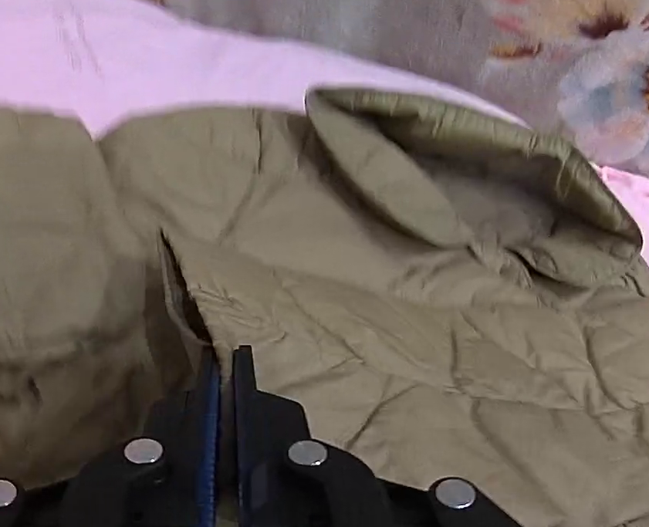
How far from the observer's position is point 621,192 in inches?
19.32

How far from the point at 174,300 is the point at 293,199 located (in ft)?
0.340

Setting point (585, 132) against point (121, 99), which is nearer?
point (121, 99)

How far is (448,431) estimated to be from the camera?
201mm

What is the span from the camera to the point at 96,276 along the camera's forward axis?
186 millimetres

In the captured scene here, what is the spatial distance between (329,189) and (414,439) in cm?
15.4

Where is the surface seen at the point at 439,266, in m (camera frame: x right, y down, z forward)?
(0.069, 0.002, 0.279)

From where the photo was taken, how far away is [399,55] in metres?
0.446

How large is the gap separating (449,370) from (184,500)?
0.185 metres

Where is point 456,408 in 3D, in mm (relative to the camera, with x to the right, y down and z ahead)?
(65, 69, 214)

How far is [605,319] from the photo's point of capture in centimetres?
30.1

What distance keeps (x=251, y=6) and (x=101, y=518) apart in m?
0.462

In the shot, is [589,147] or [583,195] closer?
[583,195]

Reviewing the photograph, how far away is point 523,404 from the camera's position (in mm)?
231

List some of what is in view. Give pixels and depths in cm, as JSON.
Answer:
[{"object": "collar", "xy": [474, 190], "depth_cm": 32.9}]

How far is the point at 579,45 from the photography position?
1.300 ft

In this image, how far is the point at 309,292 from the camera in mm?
228

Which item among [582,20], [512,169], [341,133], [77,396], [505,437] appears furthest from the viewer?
[582,20]
